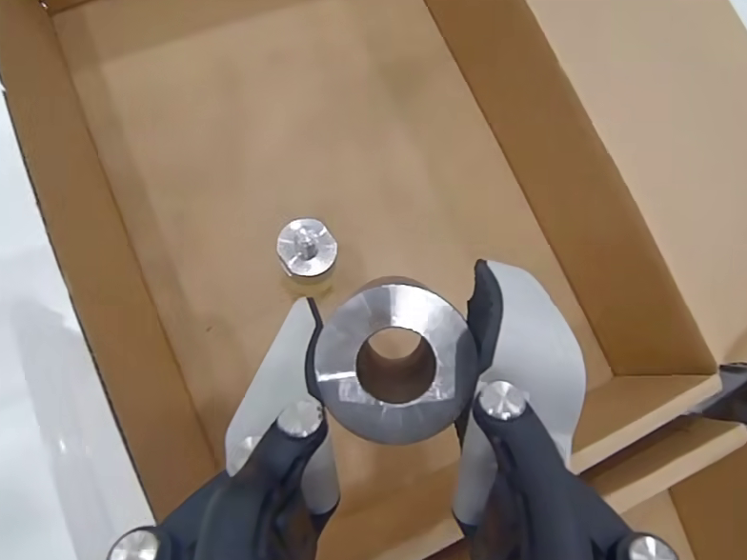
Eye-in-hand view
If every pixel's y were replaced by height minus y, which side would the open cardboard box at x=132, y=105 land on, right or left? left
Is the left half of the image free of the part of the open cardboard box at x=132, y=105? no
